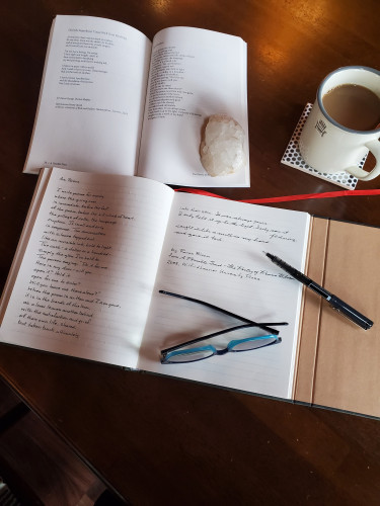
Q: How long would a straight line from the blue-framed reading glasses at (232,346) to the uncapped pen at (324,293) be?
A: roughly 110 millimeters
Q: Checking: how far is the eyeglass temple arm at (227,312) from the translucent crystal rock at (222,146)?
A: roughly 189 millimeters
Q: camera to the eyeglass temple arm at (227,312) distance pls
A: roughly 485 millimeters
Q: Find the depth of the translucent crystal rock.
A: roughly 525 millimeters
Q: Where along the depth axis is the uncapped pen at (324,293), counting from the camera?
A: roughly 476 millimeters
